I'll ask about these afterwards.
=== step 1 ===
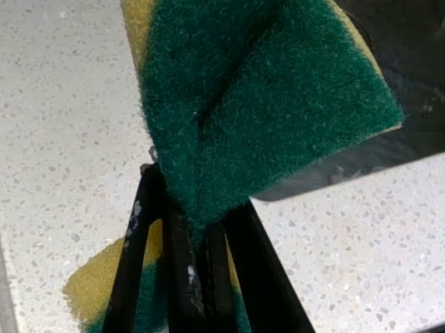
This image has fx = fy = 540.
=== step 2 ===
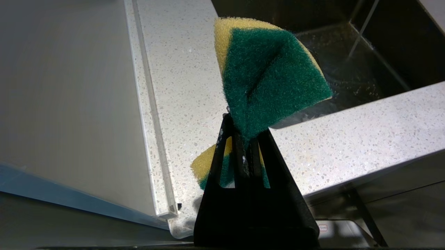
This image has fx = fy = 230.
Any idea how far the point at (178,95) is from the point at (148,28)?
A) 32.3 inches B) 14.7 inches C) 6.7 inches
C
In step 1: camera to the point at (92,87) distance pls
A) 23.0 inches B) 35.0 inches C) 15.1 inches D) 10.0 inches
C
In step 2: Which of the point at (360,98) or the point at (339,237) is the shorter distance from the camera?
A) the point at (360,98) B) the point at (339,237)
A
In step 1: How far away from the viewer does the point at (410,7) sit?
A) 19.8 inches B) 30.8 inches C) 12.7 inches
B
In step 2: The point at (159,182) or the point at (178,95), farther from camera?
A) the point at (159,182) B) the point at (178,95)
B
